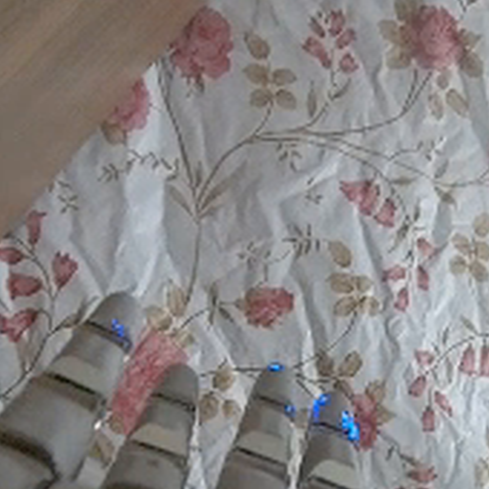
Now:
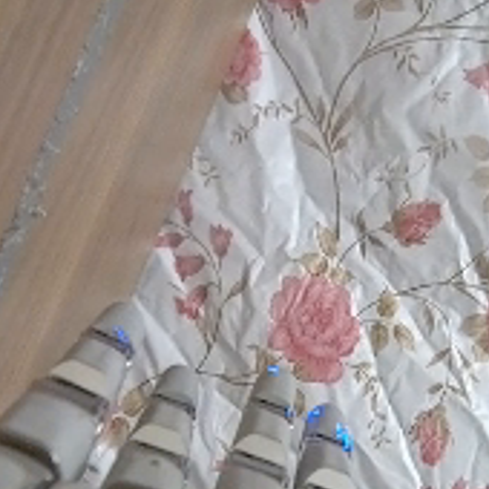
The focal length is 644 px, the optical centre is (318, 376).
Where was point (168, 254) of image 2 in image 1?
[2, 268]
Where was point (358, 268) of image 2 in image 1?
[201, 335]
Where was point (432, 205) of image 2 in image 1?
[286, 294]
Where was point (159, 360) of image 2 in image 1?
out of view
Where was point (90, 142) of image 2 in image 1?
out of view
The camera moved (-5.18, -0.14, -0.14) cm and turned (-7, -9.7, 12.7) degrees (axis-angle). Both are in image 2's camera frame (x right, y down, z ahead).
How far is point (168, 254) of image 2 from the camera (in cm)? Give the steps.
Same point in image 1: (2, 268)
Lens distortion: small, but non-square pixels can throw off triangulation
Depth by eye ≈ 51.2 cm
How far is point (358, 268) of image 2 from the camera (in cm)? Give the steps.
Same point in image 1: (201, 335)
Lens distortion: small, but non-square pixels can throw off triangulation
Depth by eye ≈ 53.8 cm
